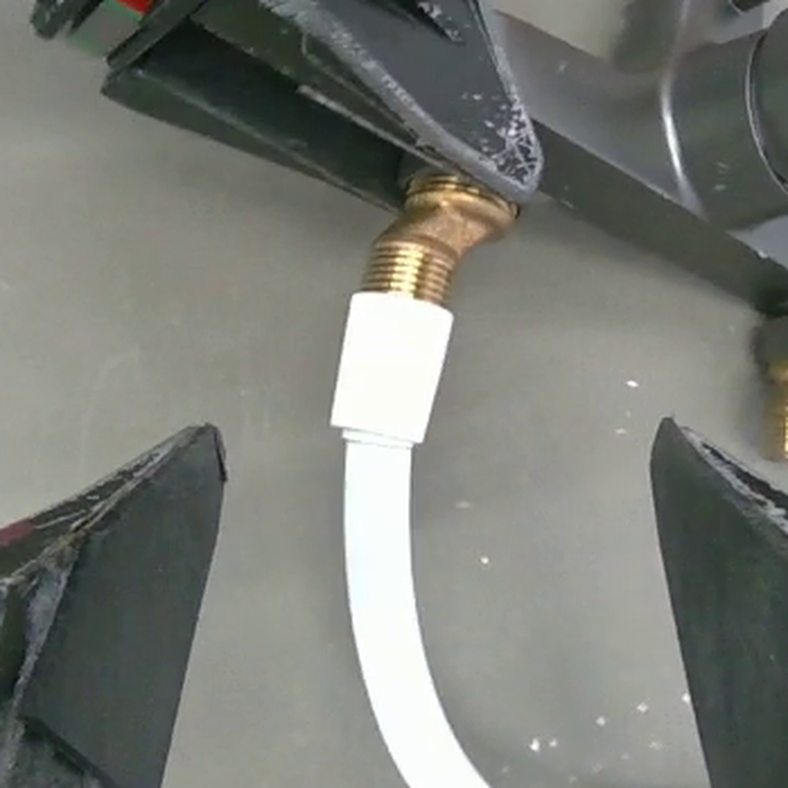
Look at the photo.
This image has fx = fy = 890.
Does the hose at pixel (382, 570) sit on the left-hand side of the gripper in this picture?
Yes

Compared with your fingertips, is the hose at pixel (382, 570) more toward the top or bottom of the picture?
Bottom

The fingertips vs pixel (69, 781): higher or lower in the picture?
Higher

